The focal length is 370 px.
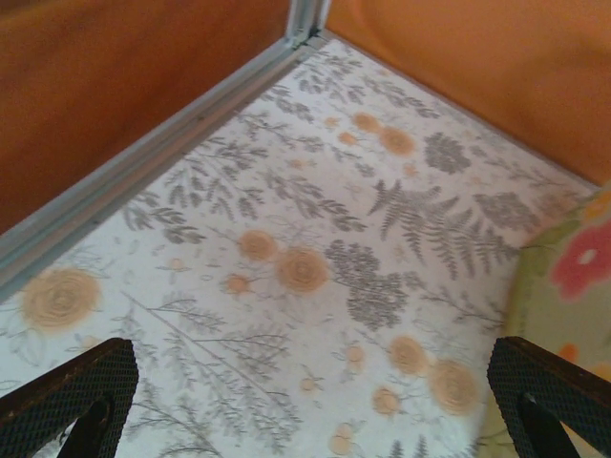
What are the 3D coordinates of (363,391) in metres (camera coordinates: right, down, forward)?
(0.041, 0.117, 0.265)

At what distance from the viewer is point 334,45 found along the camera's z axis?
479 millimetres

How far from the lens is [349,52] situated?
0.48m

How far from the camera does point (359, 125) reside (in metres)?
0.41

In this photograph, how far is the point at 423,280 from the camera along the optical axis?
0.32 m

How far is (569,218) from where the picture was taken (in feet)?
1.00

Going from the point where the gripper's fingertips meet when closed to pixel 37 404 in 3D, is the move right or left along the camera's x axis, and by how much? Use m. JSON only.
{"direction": "left", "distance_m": 0.048}

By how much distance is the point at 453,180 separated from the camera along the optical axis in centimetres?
39.7

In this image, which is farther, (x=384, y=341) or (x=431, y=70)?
(x=431, y=70)

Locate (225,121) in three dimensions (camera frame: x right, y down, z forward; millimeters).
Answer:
(-80, -106, 370)

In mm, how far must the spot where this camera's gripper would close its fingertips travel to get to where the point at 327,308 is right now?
199

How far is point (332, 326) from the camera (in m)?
0.28

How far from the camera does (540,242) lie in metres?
0.33

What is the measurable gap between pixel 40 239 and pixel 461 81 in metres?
0.50

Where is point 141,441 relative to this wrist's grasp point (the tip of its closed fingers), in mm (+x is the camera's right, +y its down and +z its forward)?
(-101, 96, 126)

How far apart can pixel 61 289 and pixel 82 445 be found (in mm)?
215

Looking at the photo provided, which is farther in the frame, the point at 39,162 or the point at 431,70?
the point at 431,70

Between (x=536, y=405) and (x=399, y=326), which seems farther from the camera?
(x=399, y=326)

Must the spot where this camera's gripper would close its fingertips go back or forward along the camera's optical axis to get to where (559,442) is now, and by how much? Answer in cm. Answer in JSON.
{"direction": "back", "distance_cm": 1.8}

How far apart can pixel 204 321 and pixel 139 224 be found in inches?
3.76

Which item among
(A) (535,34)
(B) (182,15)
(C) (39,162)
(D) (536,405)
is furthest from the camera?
(A) (535,34)

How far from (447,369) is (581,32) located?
1.243 feet

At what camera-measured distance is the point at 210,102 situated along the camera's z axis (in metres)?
0.43

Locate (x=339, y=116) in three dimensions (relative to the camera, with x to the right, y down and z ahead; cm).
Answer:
(3.7, -12.2, 41.0)

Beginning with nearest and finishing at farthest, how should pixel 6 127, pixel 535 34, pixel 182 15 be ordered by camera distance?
pixel 6 127, pixel 182 15, pixel 535 34

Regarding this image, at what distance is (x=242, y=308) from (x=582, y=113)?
17.80 inches

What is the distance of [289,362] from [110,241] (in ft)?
0.53
